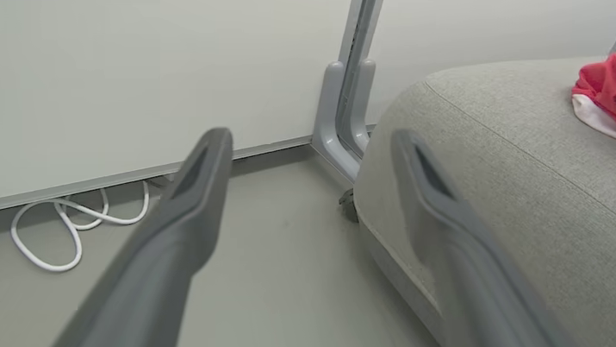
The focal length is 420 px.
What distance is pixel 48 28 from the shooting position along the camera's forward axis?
491 millimetres

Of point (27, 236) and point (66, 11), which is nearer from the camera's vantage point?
point (66, 11)

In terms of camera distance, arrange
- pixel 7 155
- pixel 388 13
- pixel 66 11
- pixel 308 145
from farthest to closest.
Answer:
1. pixel 308 145
2. pixel 388 13
3. pixel 7 155
4. pixel 66 11

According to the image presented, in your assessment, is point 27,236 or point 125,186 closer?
point 27,236

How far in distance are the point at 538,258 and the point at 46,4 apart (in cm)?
59.2

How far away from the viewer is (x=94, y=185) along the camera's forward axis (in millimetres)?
658

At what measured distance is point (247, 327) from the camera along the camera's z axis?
0.595 meters

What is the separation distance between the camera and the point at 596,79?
42.9 centimetres

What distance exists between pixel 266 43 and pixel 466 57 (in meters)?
0.529

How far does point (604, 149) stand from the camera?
39.0 centimetres

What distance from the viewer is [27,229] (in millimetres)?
655

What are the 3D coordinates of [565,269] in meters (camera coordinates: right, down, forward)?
(0.224, 0.084, 0.366)

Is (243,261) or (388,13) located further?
(388,13)

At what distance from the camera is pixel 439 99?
1.626 feet

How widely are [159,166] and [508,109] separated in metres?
0.531

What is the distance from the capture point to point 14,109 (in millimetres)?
531

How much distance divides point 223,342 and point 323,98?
0.445m

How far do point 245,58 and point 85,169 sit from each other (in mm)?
291

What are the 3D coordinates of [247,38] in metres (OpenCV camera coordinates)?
(-0.094, -0.210, 0.637)

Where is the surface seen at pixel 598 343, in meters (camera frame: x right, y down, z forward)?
(0.238, 0.139, 0.348)

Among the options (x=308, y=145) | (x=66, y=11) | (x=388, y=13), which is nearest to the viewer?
(x=66, y=11)

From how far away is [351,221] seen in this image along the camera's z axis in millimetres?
783

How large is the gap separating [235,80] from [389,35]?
32.3cm
